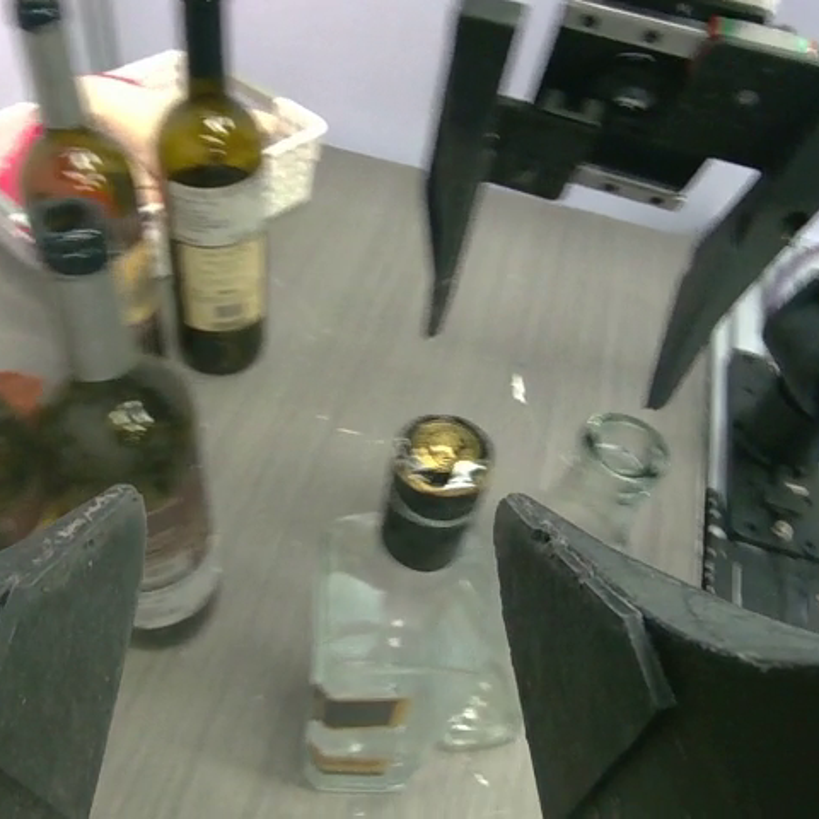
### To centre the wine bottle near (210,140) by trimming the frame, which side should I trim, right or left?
right

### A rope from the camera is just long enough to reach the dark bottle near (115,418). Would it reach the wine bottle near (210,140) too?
no

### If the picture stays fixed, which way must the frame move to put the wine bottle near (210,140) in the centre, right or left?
left

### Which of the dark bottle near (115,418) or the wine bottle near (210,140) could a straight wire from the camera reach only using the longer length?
the wine bottle

